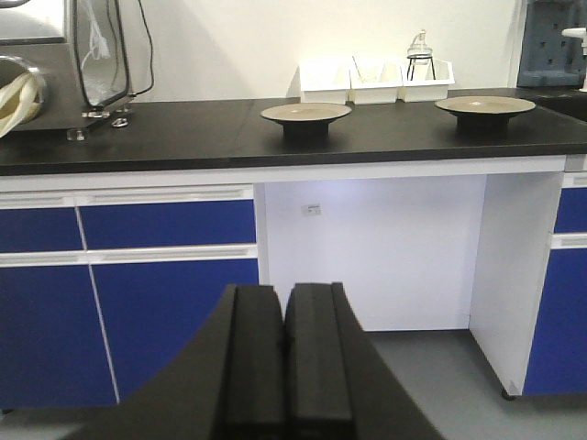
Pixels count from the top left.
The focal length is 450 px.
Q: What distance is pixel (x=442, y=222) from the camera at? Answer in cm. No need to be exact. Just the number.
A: 140
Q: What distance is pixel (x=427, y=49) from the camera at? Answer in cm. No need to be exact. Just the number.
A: 144
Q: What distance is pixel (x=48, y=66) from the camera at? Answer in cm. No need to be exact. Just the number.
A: 106
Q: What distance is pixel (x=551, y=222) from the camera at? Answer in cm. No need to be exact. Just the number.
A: 102
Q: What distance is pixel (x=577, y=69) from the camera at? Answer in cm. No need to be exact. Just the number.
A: 154
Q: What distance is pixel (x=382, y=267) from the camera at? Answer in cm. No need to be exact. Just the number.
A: 146
